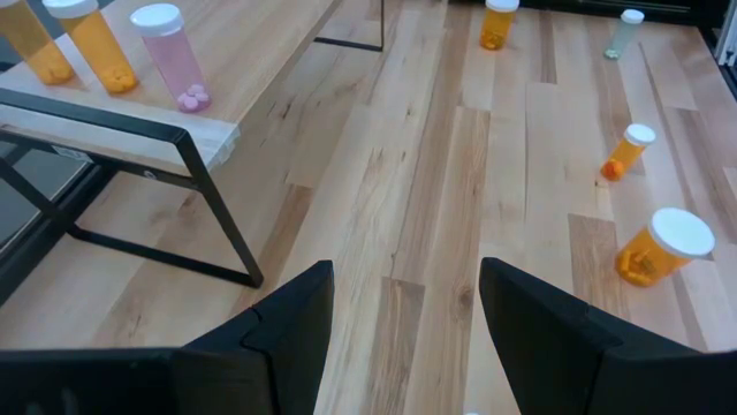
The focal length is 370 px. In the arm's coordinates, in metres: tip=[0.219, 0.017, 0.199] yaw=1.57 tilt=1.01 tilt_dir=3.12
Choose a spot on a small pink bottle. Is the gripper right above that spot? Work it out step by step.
Small pink bottle: at (157, 19)
Going straight down, the gripper lands at: (379, 412)
Gap right in the picture ≈ -0.130 m
Gap up in the picture ≈ 0.160 m
Picture right, in the arm's axes = (cos(yaw), sin(yaw)) = (cos(1.57), sin(1.57)) = (0.001, 1.000)
Picture up, in the arm's axes = (-sin(yaw), cos(yaw)) = (-1.000, 0.001)
Move = gap right · picture right + gap up · picture up = -0.130 · (0.001, 1.000) + 0.160 · (-1.000, 0.001) = (-0.160, -0.130) m
New position = tip + move = (0.219, 0.017) + (-0.160, -0.130) = (0.059, -0.113) m
Distance to move = √((-0.160)² + (-0.130)²) = 0.206 m
Lined up (within 0.02 m)? 0.206 ≥ 0.02, so no
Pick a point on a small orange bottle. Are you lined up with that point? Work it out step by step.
Small orange bottle: at (638, 138)
Going straight down, the gripper lands at: (379, 412)
Gap right in the picture ≈ 0.258 m
Gap up in the picture ≈ 0.228 m
Picture right, in the arm's axes = (cos(yaw), sin(yaw)) = (cos(1.57), sin(1.57)) = (0.001, 1.000)
Picture up, in the arm's axes = (-sin(yaw), cos(yaw)) = (-1.000, 0.001)
Move = gap right · picture right + gap up · picture up = 0.258 · (0.001, 1.000) + 0.228 · (-1.000, 0.001) = (-0.228, 0.258) m
New position = tip + move = (0.219, 0.017) + (-0.228, 0.258) = (-0.009, 0.275) m
Distance to move = √((-0.228)² + 0.258²) = 0.344 m
Lined up (within 0.02 m)? 0.344 ≥ 0.02, so no
